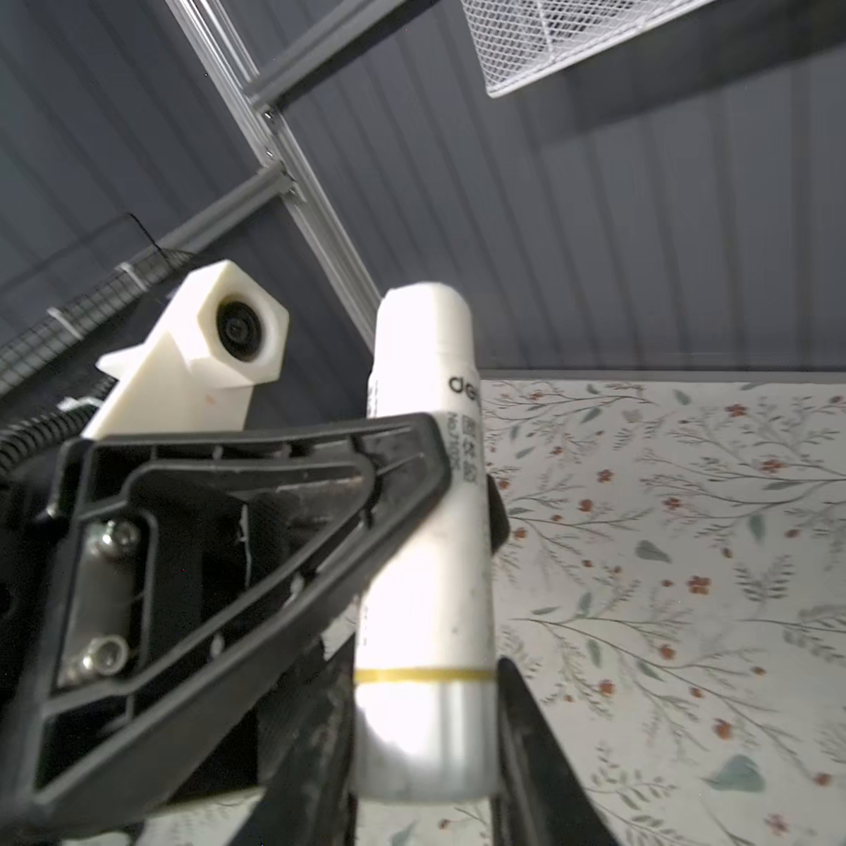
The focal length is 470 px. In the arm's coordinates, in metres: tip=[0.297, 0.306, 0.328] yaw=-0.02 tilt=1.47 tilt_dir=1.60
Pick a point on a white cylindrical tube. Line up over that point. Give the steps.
White cylindrical tube: pixel (428, 600)
Where the gripper would land: (421, 683)
Offset right in the image: about 0.013 m
Offset up in the image: about -0.002 m
Image right, in the arm's axes = (cos(yaw), sin(yaw)) = (cos(-0.02), sin(-0.02)) = (1.000, -0.020)
Image up, in the arm's axes = (-sin(yaw), cos(yaw)) = (0.020, 1.000)
Move = offset right * image right + offset up * image up = 0.013 * (1.000, -0.020) + (-0.002) * (0.020, 1.000) = (0.013, -0.002) m
Goal = tip + move = (0.297, 0.306) + (0.013, -0.002) = (0.310, 0.304) m
Distance to move = sqrt(0.013^2 + (-0.002)^2) = 0.013 m
Already lined up (within 0.02 m)? 0.013 < 0.02, so yes
